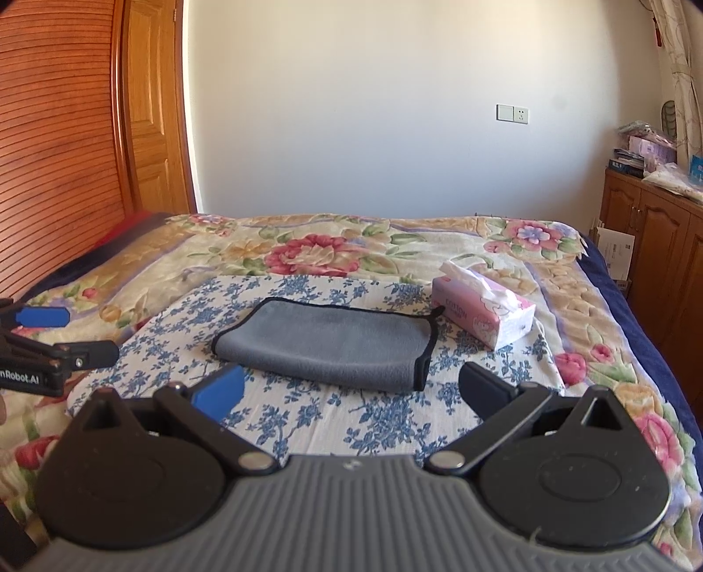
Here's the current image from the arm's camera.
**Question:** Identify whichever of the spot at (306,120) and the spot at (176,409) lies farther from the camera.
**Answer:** The spot at (306,120).

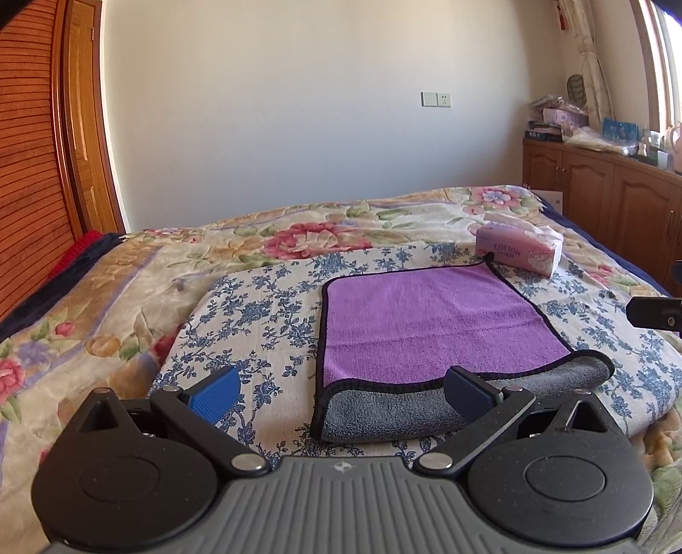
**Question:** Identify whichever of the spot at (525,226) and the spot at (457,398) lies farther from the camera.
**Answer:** The spot at (525,226).

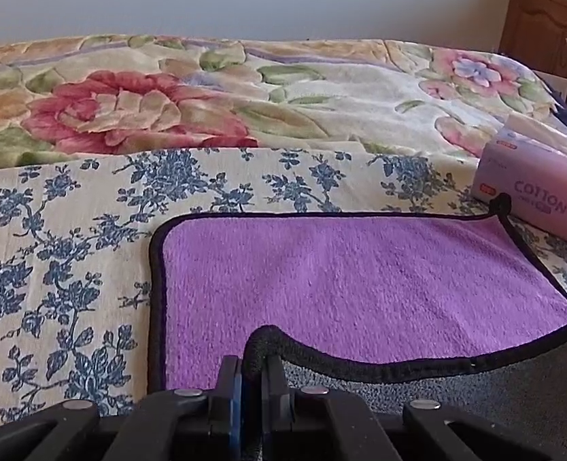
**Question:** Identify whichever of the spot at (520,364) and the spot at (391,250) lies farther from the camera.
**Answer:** The spot at (391,250).

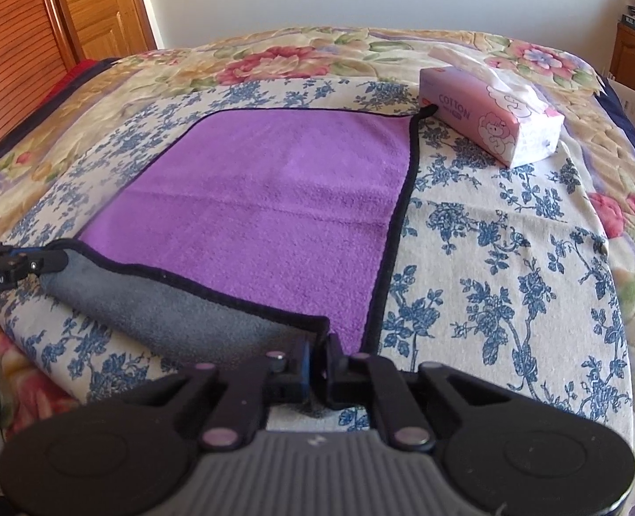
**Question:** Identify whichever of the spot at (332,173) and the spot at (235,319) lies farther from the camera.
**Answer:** The spot at (332,173).

